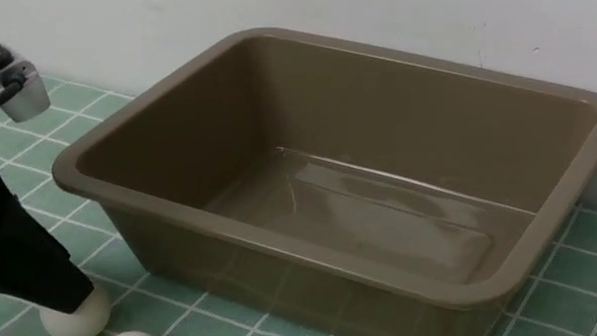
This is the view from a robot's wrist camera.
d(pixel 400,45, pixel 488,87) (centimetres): 8.1
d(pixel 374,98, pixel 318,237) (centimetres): 11.1
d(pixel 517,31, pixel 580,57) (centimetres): 4.5
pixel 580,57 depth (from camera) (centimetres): 59.4
